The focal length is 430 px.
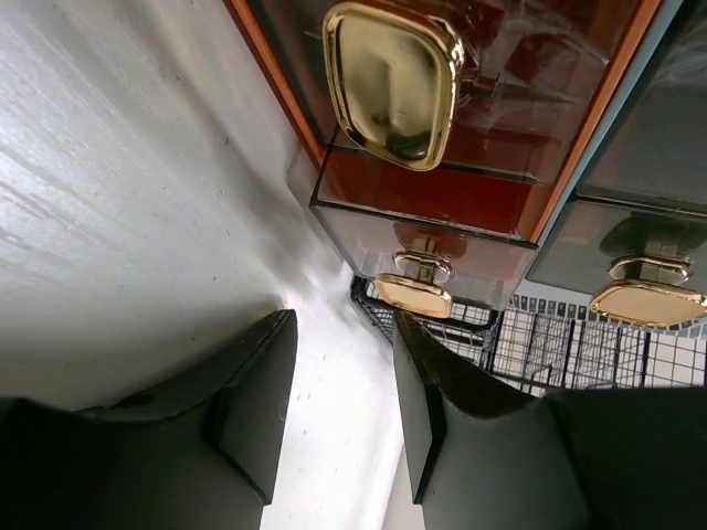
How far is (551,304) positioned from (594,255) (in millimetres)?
227

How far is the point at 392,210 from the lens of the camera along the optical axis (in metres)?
0.126

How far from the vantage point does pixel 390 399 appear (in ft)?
1.505

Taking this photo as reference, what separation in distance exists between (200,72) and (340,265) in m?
0.122

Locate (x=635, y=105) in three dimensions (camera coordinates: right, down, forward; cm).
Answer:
(5.2, -3.1, 7.9)

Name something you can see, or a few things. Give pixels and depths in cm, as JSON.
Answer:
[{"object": "gold knob", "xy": [411, 295], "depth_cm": 15.3}]

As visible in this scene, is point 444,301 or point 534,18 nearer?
point 534,18

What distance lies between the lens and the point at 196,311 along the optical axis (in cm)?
10.1

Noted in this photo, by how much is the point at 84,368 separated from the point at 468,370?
7.2 centimetres

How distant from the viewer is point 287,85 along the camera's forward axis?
10.8 cm

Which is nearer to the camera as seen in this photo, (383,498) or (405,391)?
(405,391)

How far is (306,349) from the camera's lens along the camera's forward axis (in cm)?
18.0

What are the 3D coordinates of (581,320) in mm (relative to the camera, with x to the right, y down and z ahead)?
(183, 40, 350)

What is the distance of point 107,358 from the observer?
0.257 ft

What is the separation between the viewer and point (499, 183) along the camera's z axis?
0.118 m

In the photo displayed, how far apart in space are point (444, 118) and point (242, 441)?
0.074 meters

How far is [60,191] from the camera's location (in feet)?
0.206

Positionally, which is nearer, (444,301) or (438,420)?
(438,420)
